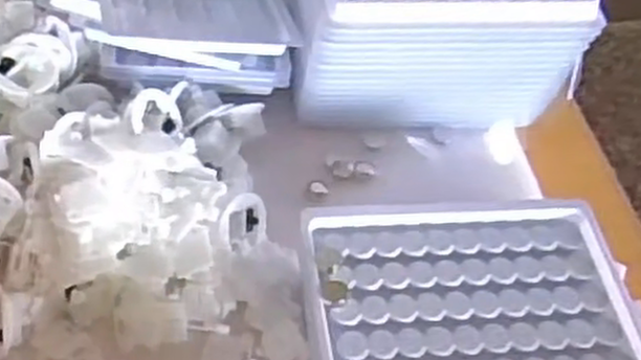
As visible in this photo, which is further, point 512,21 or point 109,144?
point 512,21

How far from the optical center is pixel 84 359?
34.5cm

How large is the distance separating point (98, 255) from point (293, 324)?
0.296 feet

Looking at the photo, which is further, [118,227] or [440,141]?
[440,141]

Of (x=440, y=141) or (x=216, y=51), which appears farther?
(x=440, y=141)

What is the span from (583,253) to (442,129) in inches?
4.22

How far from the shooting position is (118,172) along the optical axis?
0.361m

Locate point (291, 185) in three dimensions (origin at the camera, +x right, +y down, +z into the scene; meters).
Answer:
(-0.015, 0.003, 0.425)

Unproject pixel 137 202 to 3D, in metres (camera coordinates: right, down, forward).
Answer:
(-0.081, 0.010, 0.360)

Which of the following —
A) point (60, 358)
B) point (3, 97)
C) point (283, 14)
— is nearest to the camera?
point (60, 358)

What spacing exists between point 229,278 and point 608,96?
141.0cm

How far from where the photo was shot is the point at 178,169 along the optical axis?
1.240 feet

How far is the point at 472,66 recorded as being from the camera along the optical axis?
42.8 cm

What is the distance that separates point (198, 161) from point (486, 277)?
138 millimetres

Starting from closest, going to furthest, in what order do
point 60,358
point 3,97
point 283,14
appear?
point 60,358, point 3,97, point 283,14

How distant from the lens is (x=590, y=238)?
382mm

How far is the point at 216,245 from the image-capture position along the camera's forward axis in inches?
14.48

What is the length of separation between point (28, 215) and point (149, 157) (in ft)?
0.195

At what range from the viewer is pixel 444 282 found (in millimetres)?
358

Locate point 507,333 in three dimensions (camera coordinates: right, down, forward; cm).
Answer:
(7.4, 6.2, 34.8)

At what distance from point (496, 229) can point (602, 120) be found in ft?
4.225

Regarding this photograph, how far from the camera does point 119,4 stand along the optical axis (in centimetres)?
40.3

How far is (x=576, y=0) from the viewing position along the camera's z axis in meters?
0.401
